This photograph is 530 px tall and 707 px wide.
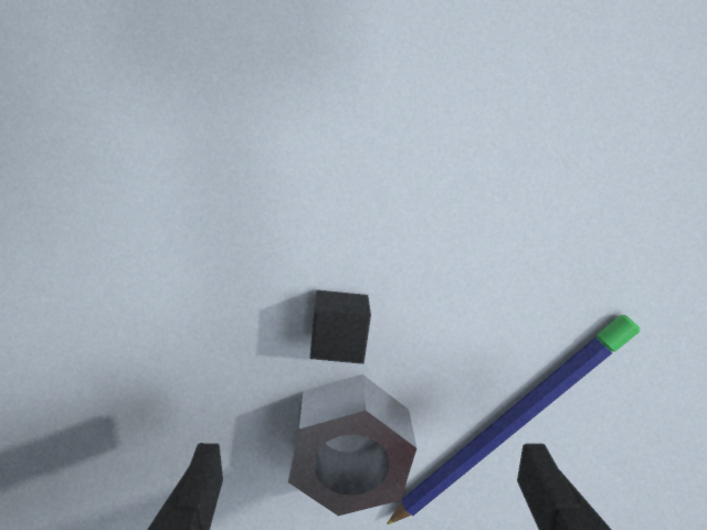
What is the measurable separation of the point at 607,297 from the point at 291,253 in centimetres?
10.4

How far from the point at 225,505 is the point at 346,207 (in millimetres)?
129

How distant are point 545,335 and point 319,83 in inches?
4.32

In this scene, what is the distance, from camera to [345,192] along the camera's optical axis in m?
0.153

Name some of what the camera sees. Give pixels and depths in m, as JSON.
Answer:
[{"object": "block", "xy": [340, 327], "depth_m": 0.150}, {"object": "nut", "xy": [355, 469], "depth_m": 0.179}, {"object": "pencil", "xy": [518, 415], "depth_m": 0.176}]

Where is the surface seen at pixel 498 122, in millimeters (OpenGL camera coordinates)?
(42, 41, -147)

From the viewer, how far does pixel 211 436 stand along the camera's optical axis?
18.3 cm

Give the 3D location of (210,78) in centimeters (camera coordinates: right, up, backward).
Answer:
(-4.1, 5.3, -14.0)

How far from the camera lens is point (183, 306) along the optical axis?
0.164m

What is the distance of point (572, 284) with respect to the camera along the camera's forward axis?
0.544ft

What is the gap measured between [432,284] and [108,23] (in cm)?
12.1

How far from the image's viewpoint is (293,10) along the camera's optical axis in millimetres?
134

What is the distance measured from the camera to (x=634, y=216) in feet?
0.520

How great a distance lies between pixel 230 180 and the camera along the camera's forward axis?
0.492 feet

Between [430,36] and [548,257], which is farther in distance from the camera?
[548,257]

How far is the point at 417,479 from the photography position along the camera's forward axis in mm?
193
